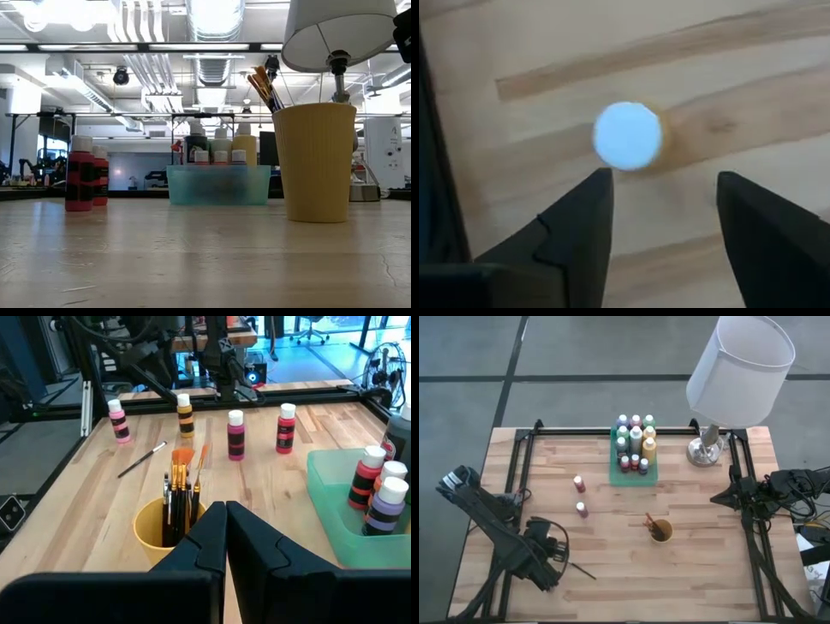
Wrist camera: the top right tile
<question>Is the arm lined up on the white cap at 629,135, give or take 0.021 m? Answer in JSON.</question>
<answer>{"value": true}</answer>
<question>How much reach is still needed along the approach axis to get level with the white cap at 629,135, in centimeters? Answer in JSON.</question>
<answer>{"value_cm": 4.5}</answer>
